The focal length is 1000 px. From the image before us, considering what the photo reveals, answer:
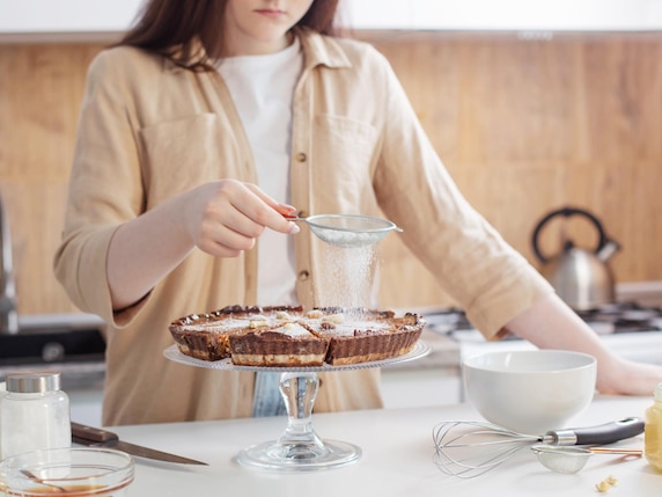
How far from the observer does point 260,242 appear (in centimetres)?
166

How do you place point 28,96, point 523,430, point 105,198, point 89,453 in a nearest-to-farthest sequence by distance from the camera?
point 89,453
point 523,430
point 105,198
point 28,96

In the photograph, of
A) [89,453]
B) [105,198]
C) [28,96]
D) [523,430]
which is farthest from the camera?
[28,96]

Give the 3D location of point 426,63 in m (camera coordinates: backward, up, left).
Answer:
(-2.99, 0.56, -0.29)

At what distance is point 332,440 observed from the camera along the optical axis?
4.22 feet

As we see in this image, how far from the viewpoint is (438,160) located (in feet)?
5.77

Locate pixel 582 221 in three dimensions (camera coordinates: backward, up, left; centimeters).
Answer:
(-311, 8, -79)

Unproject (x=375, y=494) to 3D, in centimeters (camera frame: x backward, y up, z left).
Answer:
(-108, -27, -5)

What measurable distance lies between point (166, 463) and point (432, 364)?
1.25 meters

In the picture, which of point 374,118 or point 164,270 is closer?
point 164,270

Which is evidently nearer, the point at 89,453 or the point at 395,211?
the point at 89,453

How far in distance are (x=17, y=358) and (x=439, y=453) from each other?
66.5 inches

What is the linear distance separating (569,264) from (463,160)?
0.47 m

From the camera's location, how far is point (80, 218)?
1.50m

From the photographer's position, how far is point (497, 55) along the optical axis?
120 inches

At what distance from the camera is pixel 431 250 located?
1676mm

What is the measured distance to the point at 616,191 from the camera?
10.4 feet

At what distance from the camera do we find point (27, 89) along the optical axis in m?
2.75

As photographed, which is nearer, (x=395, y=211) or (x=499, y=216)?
(x=395, y=211)

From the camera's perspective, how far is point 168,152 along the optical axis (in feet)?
5.28

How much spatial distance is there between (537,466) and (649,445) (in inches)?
5.2

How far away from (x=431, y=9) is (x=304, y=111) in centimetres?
92

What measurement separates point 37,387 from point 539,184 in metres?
2.20
